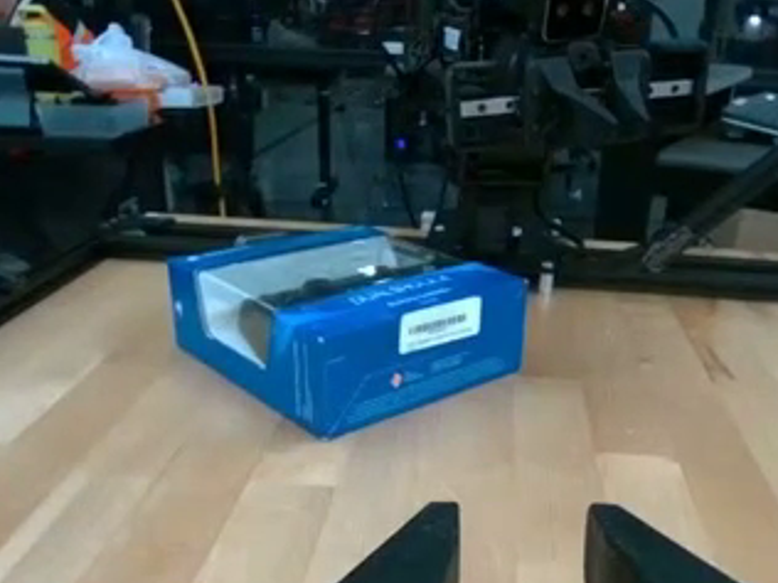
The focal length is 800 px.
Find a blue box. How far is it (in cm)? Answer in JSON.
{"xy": [353, 323], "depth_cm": 45.7}
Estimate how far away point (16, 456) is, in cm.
43.6
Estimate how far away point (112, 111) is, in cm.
190.5
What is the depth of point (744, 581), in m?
0.372
